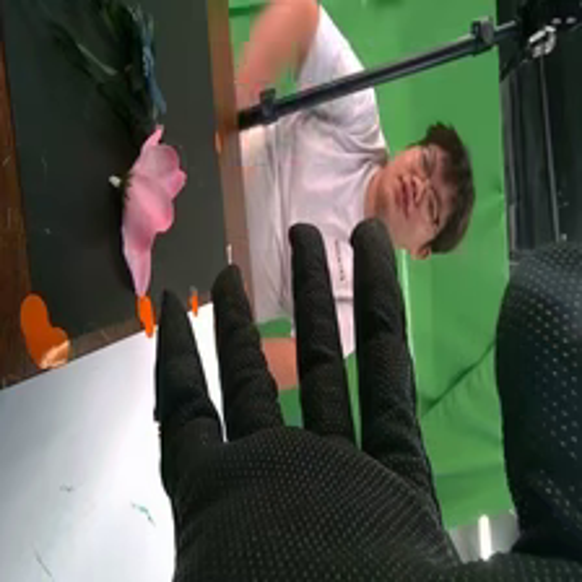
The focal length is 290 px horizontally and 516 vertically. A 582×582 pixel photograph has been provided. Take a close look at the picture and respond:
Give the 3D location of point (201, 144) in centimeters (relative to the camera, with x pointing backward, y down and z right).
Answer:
(-35.4, -9.8, -11.2)

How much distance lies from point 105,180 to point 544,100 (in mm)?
3125

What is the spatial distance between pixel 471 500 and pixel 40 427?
1674 millimetres

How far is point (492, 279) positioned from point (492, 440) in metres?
0.43

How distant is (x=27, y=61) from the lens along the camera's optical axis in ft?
0.48

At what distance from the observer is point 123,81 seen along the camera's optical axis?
213 mm

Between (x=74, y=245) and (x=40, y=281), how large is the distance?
0.93 inches

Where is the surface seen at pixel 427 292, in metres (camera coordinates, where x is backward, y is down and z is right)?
(-1.409, 0.009, 0.643)

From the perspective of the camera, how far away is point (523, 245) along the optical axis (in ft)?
7.60

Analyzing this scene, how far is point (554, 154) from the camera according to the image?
89.91 inches

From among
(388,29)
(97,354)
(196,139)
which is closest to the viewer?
(97,354)

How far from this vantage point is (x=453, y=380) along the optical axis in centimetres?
138.4

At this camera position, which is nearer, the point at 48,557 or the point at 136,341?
the point at 48,557

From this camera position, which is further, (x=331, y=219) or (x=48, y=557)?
(x=331, y=219)

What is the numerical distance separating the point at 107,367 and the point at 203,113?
24.7 cm

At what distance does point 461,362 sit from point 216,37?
1367 millimetres

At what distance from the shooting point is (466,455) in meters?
1.38

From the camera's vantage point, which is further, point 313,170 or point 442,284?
point 442,284

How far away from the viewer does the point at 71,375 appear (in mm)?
155

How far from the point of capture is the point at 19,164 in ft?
0.46

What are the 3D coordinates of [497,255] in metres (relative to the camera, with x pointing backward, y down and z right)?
(-1.376, -0.088, 0.962)

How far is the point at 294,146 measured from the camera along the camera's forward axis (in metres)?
0.72

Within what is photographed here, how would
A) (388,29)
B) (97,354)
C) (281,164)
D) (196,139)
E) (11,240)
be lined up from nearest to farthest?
1. (11,240)
2. (97,354)
3. (196,139)
4. (281,164)
5. (388,29)
